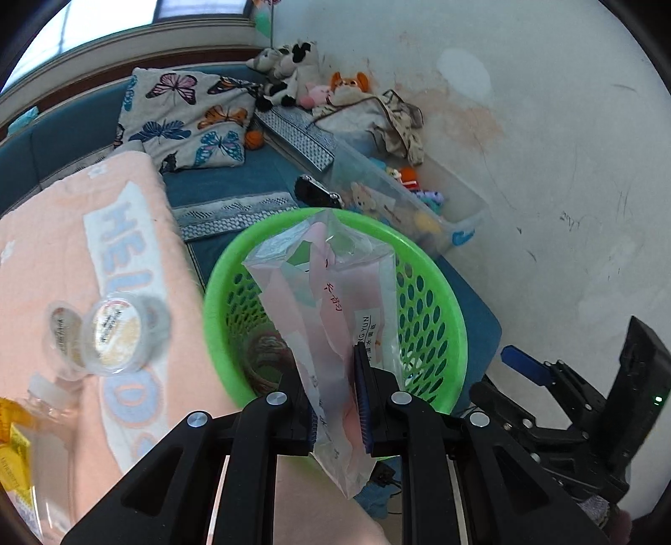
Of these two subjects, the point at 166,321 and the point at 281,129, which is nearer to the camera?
the point at 166,321

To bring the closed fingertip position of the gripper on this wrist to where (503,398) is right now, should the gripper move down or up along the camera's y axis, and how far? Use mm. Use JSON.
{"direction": "down", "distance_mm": 38}

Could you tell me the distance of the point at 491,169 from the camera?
608mm

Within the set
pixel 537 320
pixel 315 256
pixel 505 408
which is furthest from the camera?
pixel 537 320

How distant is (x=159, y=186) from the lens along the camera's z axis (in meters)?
0.281

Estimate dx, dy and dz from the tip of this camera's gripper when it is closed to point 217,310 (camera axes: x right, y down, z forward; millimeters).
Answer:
(-94, -14, 62)

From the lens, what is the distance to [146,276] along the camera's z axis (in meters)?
0.202

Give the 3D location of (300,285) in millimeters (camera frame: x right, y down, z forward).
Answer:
(-11, 0, 84)

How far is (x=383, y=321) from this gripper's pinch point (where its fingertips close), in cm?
3.5

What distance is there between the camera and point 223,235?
651 millimetres

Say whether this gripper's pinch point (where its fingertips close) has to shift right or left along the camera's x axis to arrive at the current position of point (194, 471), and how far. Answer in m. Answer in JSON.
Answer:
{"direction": "left", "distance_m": 0.034}

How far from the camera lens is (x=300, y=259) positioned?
9.4 centimetres

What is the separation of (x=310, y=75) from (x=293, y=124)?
267 mm

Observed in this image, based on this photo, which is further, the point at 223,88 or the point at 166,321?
the point at 223,88

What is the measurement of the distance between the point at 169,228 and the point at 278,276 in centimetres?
24.2

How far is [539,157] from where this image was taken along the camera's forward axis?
47.3 centimetres

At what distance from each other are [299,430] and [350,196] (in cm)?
70.8

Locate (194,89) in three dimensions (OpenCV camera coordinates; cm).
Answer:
(-54.5, -76.1, 67.0)

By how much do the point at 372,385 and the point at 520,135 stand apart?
31.02 inches

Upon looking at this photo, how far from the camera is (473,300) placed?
0.769 metres

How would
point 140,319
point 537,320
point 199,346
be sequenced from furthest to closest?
1. point 537,320
2. point 199,346
3. point 140,319

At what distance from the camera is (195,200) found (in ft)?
2.300

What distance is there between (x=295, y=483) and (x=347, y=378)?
12.0 centimetres

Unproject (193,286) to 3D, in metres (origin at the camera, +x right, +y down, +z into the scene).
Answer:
(-0.132, 0.001, 0.215)

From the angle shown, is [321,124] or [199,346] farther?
[321,124]

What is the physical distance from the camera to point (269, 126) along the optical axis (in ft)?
3.047

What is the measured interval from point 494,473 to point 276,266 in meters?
0.089
